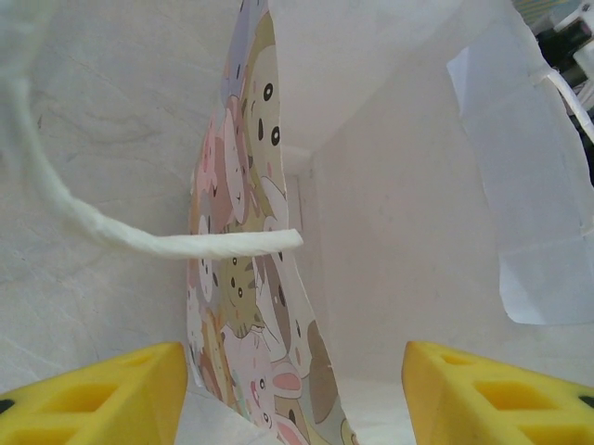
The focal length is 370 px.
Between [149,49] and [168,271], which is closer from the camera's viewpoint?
[168,271]

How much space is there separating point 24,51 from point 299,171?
0.292 m

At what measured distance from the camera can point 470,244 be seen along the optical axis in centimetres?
20.7

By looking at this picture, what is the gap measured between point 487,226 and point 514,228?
1.6 centimetres

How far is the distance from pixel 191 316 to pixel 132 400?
0.215 meters

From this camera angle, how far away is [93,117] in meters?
0.352

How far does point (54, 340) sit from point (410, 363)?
0.992ft

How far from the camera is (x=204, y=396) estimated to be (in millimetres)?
314

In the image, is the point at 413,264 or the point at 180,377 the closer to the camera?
the point at 180,377

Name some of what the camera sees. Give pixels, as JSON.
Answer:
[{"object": "white rope handle", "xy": [187, 243]}]

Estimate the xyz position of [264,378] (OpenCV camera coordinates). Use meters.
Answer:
(-0.010, 0.058, 0.135)

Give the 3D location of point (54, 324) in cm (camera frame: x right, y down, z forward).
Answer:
(-19.2, 8.1, 29.2)

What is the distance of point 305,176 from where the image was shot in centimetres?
40.7

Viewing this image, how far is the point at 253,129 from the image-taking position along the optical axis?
117mm

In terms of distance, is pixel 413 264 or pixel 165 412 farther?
pixel 413 264

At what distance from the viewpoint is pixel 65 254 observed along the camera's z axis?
1.013 ft

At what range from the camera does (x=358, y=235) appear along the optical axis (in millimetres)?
306

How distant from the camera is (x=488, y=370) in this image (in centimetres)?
7.2
